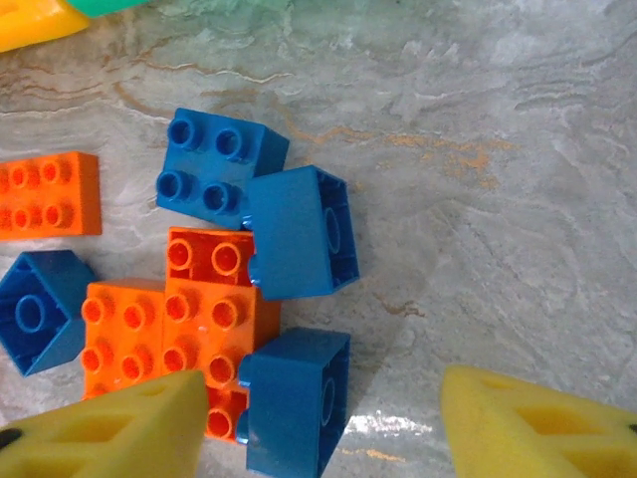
Camera-to-point at (547, 413) range? A rough figure will do.
Answer: 3 inches
Given the point at (391, 264) and the point at (23, 168), return the one closer to the camera.
Answer: The point at (391, 264)
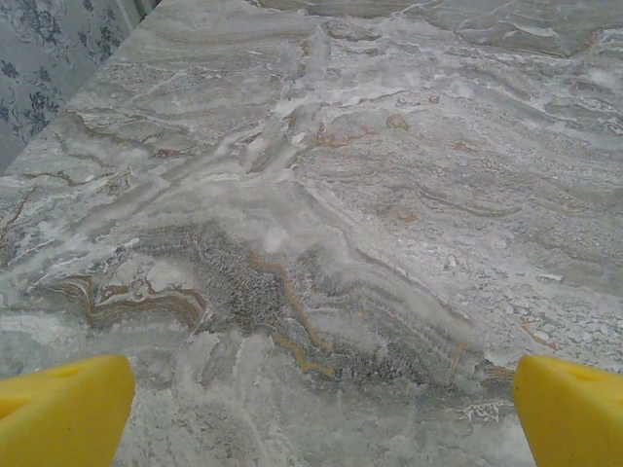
Camera-to-point at (309, 440) range? A rough figure will do.
Answer: 5 inches
Given the point at (491, 450) and the point at (271, 173), return the one closer to the camera.
Answer: The point at (491, 450)
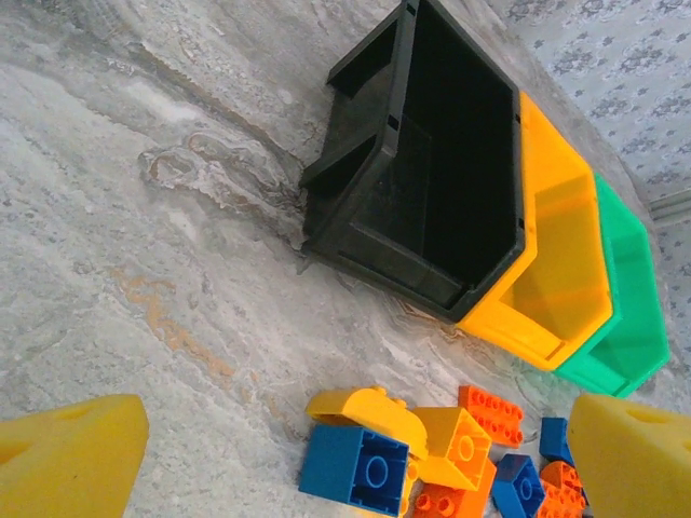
Camera-to-point at (230, 437) range? A rough figure will do.
Answer: 8 inches
Given the point at (288, 210) and the point at (153, 239), return the one closer to the camera.
Answer: The point at (153, 239)
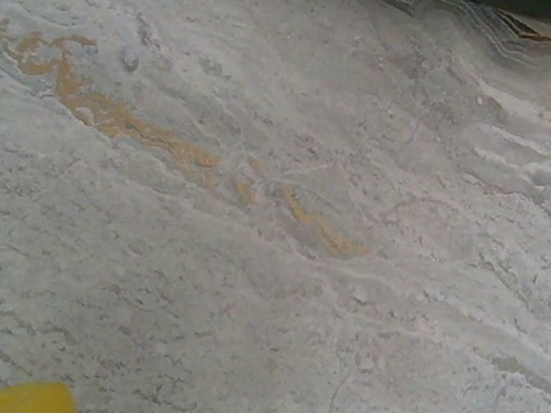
Camera-to-point at (388, 348) range? A rough figure will do.
Answer: 7 inches
Given the point at (57, 57) and the point at (548, 90), return the one closer to the camera.
Answer: The point at (57, 57)
